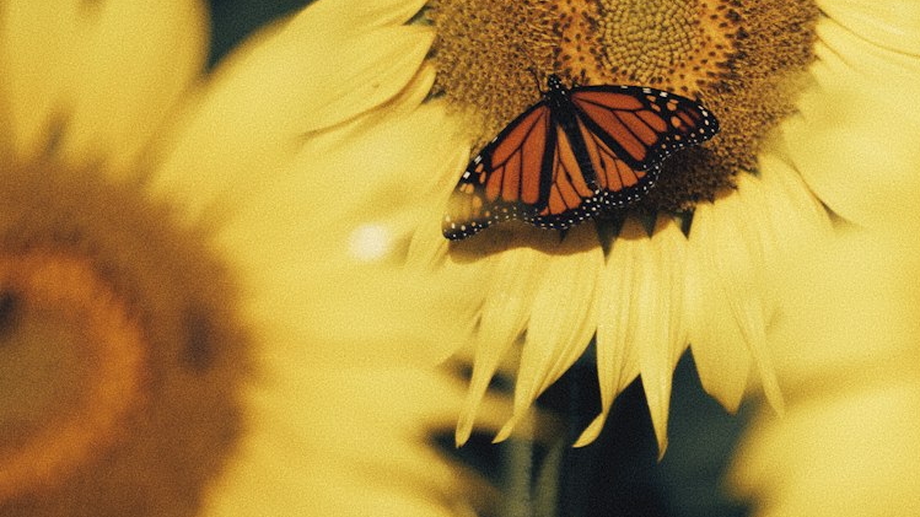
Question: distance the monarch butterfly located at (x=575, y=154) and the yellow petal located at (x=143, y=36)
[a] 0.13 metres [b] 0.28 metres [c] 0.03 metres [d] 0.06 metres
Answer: a

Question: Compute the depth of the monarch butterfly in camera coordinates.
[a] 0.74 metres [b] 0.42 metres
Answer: a

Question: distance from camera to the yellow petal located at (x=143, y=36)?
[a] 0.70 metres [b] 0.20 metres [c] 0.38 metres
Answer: a

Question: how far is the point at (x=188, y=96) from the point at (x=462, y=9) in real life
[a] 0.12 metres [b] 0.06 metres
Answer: a

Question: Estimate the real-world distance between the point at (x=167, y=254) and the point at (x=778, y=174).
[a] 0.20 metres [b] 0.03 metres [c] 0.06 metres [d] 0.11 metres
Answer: a

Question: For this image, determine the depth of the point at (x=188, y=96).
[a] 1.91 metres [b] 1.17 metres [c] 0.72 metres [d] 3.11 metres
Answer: c

